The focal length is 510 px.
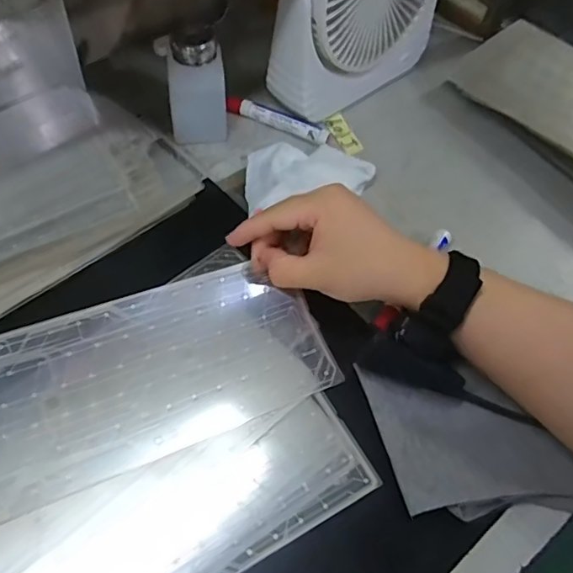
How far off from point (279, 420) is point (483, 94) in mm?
415

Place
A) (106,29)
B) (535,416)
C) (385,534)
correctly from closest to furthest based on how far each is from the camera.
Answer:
1. (385,534)
2. (535,416)
3. (106,29)

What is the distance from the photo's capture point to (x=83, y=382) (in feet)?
1.093

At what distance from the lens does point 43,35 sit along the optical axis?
438mm

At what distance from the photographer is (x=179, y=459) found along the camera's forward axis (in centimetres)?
32.9

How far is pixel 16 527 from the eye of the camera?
0.302m

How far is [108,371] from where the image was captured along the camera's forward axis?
0.339 meters

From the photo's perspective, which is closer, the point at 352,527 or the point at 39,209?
the point at 352,527

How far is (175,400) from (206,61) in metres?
0.304

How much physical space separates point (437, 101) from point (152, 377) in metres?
0.431

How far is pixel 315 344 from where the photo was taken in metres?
0.389

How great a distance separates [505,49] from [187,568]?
589mm

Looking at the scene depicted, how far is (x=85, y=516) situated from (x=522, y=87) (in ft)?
1.837

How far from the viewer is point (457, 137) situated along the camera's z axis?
21.93 inches

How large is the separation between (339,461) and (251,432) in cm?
6.3

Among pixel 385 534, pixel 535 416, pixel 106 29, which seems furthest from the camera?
pixel 106 29

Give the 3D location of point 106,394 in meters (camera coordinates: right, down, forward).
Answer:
(-0.123, 0.074, 0.337)

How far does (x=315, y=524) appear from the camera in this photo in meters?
0.323

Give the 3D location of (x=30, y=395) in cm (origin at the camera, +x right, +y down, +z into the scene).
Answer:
(-16.8, 7.1, 32.0)

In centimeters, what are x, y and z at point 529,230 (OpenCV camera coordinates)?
(22.2, -5.1, 48.9)

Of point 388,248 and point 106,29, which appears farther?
point 106,29

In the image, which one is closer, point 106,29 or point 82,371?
point 82,371

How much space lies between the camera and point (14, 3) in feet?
1.346
